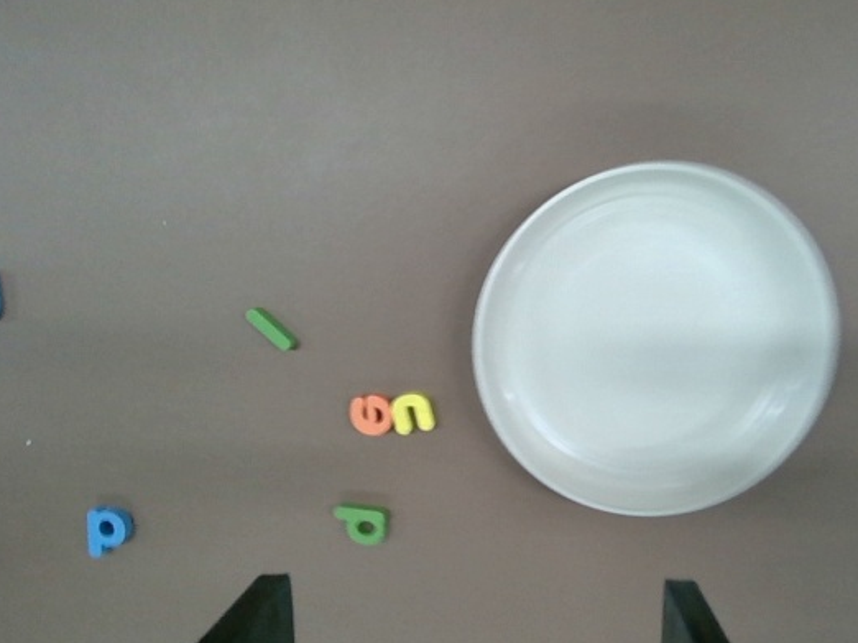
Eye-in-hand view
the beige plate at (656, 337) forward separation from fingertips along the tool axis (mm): 215
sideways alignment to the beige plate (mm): 90 right
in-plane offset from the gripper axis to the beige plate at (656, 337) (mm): 90 right; 50 up
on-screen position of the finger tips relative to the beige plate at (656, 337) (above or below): below
